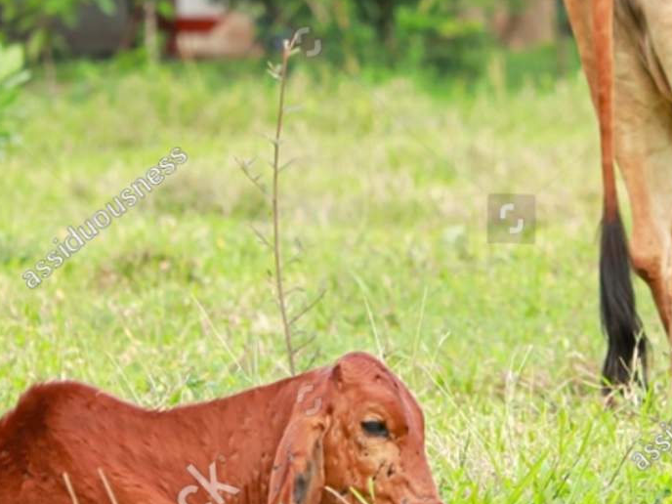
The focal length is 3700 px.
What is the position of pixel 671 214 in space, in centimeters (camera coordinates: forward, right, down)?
(1048, 95, -11)

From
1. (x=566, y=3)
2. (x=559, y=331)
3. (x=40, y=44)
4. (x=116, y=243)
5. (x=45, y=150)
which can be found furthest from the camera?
(x=40, y=44)

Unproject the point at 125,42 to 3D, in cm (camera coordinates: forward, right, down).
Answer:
(4921, -280, -278)

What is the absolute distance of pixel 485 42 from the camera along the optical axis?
37336 mm

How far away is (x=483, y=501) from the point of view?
802 centimetres

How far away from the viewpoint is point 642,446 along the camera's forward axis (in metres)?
8.81

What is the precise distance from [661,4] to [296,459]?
3.08 metres

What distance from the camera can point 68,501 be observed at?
7.35m

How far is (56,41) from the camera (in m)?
34.0

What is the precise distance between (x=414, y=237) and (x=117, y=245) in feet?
5.54

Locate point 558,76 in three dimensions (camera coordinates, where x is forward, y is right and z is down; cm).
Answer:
(3352, 202, -159)

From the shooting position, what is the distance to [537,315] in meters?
13.9

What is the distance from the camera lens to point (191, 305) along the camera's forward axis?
13.9 meters

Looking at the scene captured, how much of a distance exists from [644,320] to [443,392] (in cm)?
323

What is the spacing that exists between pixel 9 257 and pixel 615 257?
5.95 meters

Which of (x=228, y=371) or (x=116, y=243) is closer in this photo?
(x=228, y=371)

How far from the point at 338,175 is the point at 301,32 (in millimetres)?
10878

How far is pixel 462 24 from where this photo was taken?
34.7 meters

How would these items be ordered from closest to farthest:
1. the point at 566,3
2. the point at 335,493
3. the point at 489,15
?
the point at 335,493 → the point at 566,3 → the point at 489,15

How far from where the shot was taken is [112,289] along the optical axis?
14.7m

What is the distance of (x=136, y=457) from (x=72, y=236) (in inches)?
343

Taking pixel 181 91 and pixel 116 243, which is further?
pixel 181 91

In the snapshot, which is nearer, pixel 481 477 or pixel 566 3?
pixel 481 477
